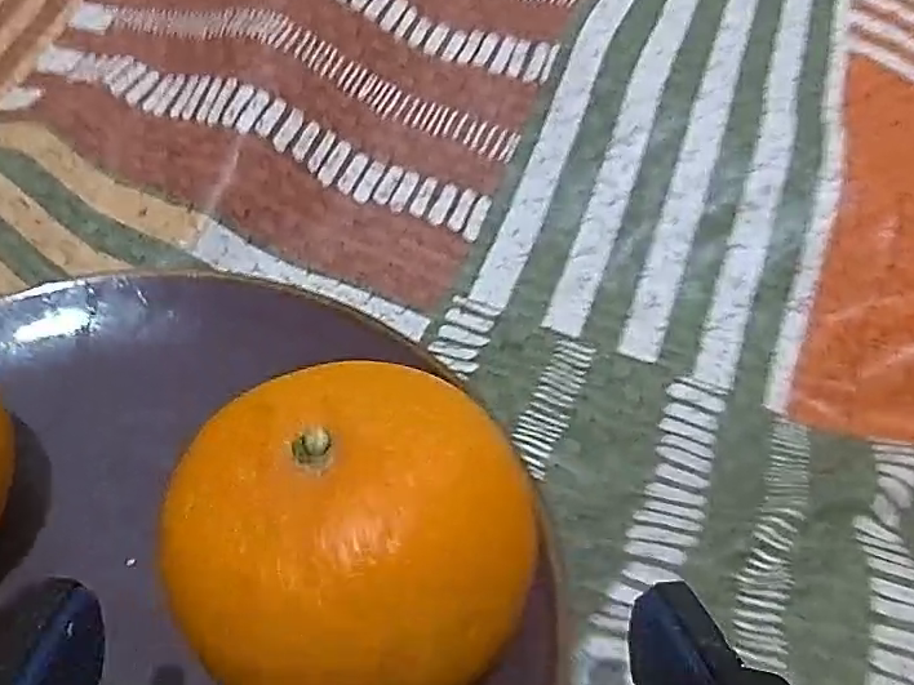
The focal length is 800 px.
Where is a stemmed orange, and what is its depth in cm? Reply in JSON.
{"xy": [347, 545], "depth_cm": 12.1}
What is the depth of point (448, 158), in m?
0.259
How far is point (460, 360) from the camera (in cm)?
22.4
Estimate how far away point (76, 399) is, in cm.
19.3
